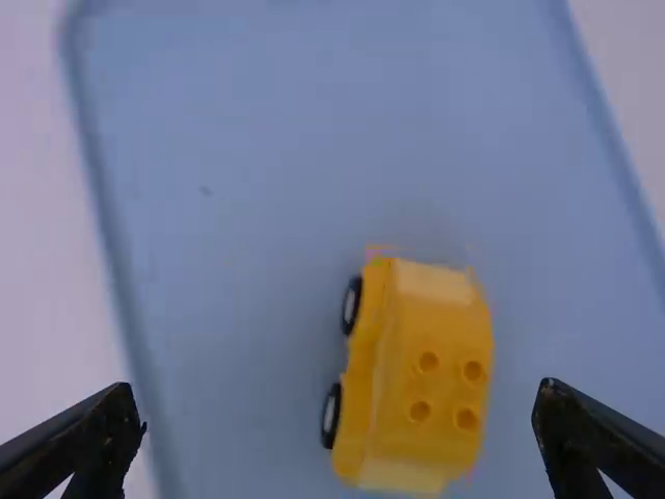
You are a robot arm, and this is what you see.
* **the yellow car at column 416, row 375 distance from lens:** 5.0 inches
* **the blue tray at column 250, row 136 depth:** 8.0 inches
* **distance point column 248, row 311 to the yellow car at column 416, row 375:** 3.6 inches
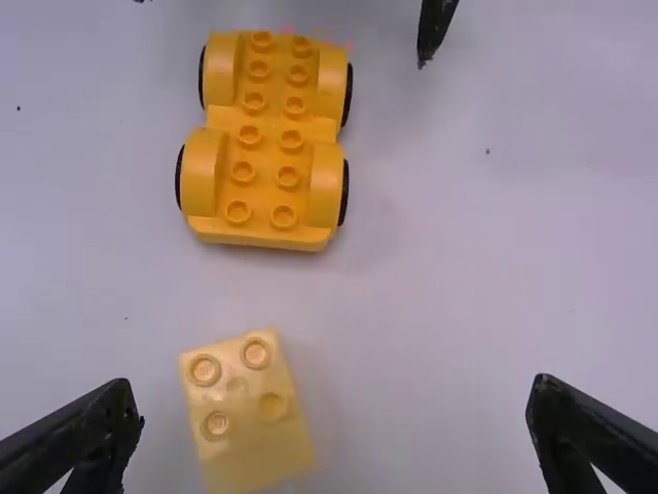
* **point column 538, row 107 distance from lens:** 8.0 inches
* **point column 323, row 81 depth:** 6.1 inches
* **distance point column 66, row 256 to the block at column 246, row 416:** 3.6 inches
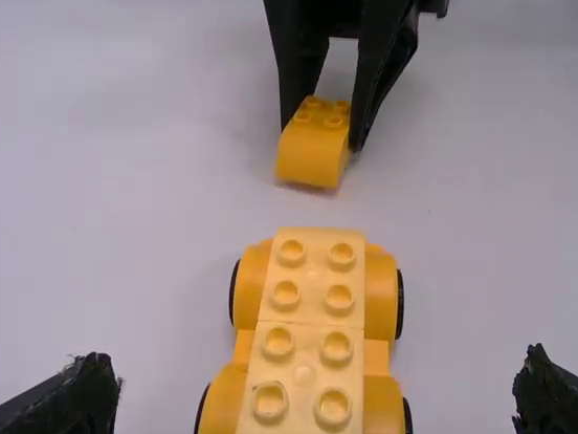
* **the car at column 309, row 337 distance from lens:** 4.6 inches
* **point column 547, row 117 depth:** 9.6 inches
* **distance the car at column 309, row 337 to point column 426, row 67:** 9.6 inches
